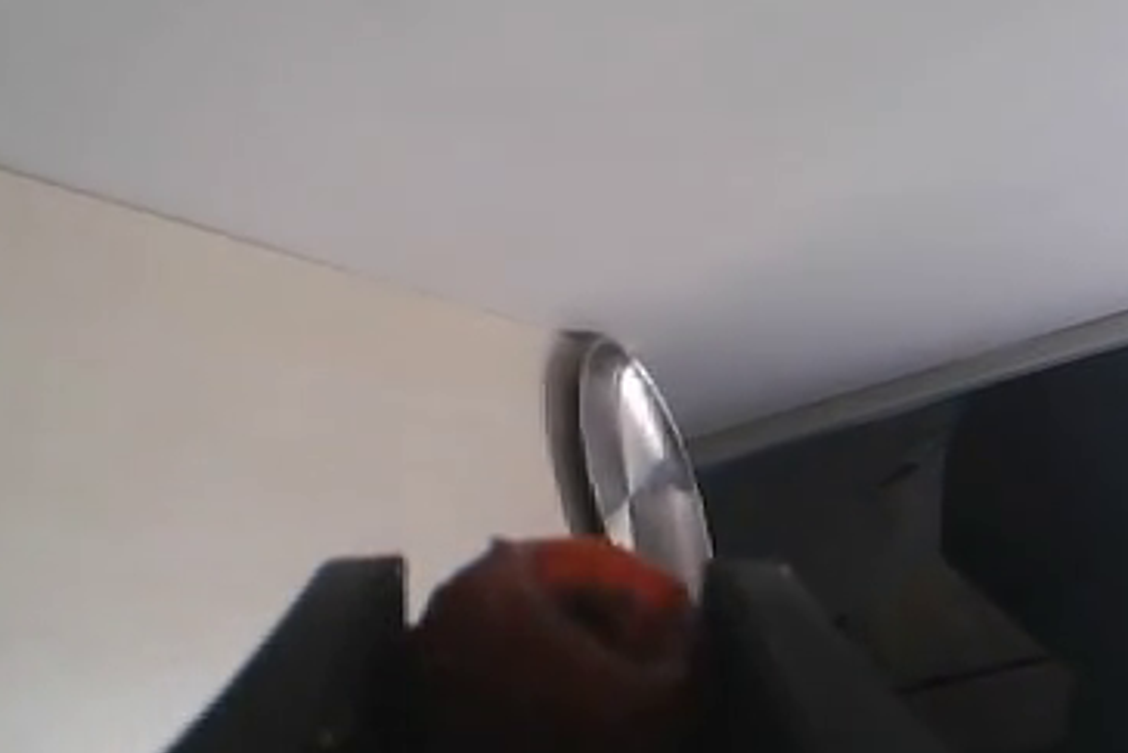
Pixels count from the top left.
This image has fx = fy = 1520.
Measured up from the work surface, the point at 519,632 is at 10 inches.
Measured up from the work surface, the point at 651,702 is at 10 inches.
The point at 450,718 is 10 inches above the work surface.
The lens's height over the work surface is 12 inches.
